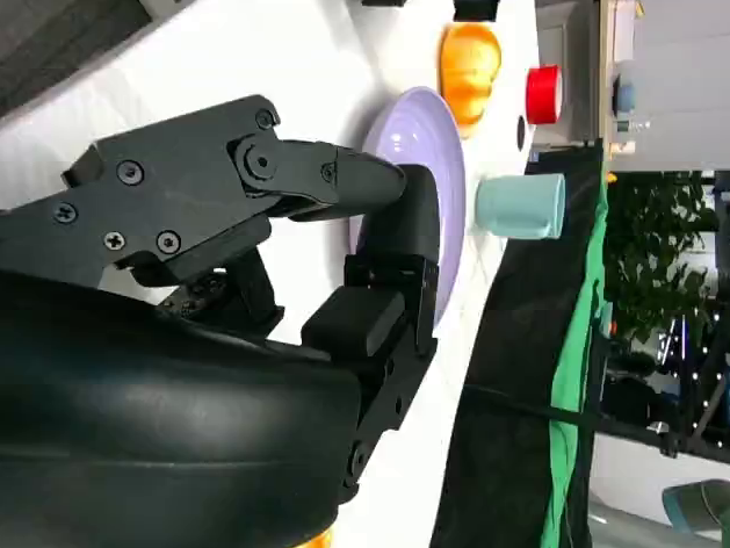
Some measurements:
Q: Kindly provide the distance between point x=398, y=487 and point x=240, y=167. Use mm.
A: approximately 420 mm
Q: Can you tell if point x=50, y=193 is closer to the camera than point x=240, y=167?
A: no
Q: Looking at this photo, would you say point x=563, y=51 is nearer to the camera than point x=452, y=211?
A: no
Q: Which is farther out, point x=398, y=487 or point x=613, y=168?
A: point x=613, y=168
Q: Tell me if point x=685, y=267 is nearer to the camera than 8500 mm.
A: yes
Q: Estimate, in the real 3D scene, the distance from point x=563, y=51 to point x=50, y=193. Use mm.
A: approximately 2408 mm
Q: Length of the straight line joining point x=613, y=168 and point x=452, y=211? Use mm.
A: approximately 2357 mm
